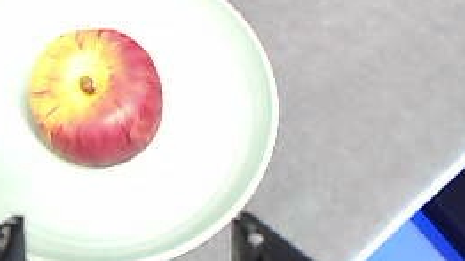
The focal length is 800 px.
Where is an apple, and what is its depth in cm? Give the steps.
Pixel: (94, 82)
Edges: (94, 29), (94, 166)
Size in pixels = 166 - 29 = 137 px
True size: about 7.3 cm
Depth = focal length * true size / size in pixels = 800 * 7.3 / 137 = 42.6 cm
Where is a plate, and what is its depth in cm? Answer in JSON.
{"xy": [130, 215], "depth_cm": 43.6}
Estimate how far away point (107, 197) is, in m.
0.442
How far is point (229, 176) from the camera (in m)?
0.442
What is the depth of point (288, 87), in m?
0.484
